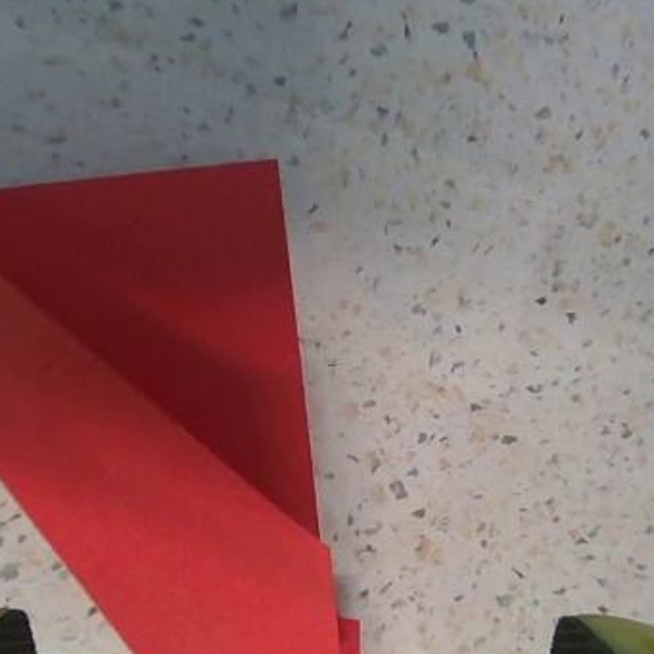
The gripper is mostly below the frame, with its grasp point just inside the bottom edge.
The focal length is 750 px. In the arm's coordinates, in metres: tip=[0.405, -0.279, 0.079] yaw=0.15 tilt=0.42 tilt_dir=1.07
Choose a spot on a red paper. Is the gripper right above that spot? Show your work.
Red paper: pixel (100, 325)
Spot straight below the gripper: (211, 492)
Offset right in the image ≈ -0.022 m
Offset up in the image ≈ 0.037 m
Image right, in the arm's axes = (cos(yaw), sin(yaw)) = (cos(0.15), sin(0.15)) = (0.989, 0.149)
Image up, in the arm's axes = (-sin(yaw), cos(yaw)) = (-0.149, 0.989)
Move = offset right × image right + offset up × image up = -0.022 × (0.989, 0.149) + 0.037 × (-0.149, 0.989) = (-0.027, 0.033) m
New position = tip + move = (0.405, -0.279) + (-0.027, 0.033) = (0.378, -0.246) m
Length of the move = √((-0.027)² + 0.033²) = 0.043 m
Lined up (within 0.02 m)? 0.043 ≥ 0.02, so no
